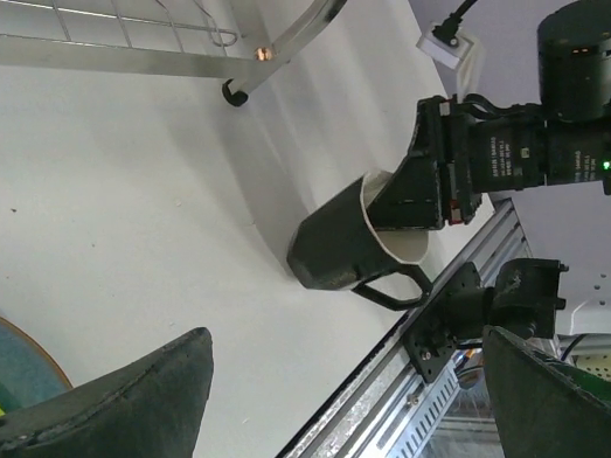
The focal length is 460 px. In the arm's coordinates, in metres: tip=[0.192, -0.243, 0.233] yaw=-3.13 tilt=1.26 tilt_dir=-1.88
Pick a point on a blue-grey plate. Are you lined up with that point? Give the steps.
Blue-grey plate: at (18, 374)
Going straight down, the gripper lands at: (112, 370)
Error right in the picture ~ -0.056 m
Error up in the picture ~ -0.005 m
Picture right, in the arm's axes = (cos(yaw), sin(yaw)) = (cos(-3.13), sin(-3.13)) = (-1.000, -0.012)
Picture up, in the arm's axes = (-sin(yaw), cos(yaw)) = (0.012, -1.000)
Move = error right * picture right + error up * picture up = -0.056 * (-1.000, -0.012) + (-0.005) * (0.012, -1.000) = (0.056, 0.006) m
Target = tip + move = (0.192, -0.243) + (0.056, 0.006) = (0.248, -0.237) m
Length of the move = sqrt(0.056**2 + 0.006**2) = 0.056 m
Lined up (within 0.02 m)? 0.056 >= 0.02, so no
